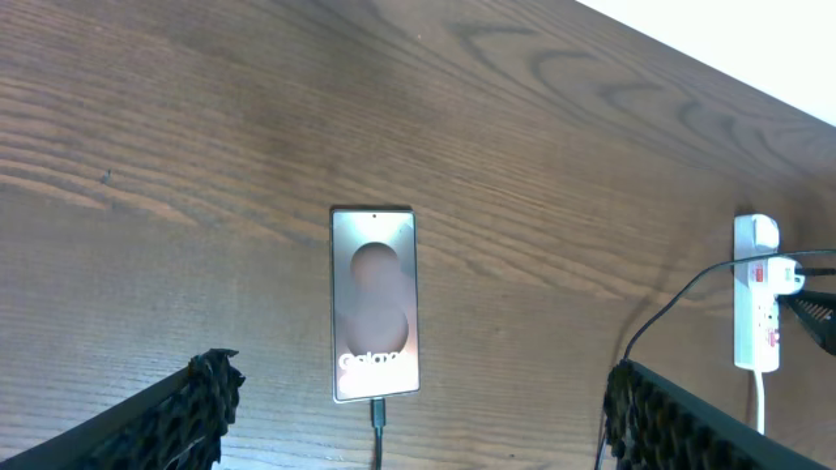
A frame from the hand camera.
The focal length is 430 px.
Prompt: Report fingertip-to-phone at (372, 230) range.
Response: 11.3 inches

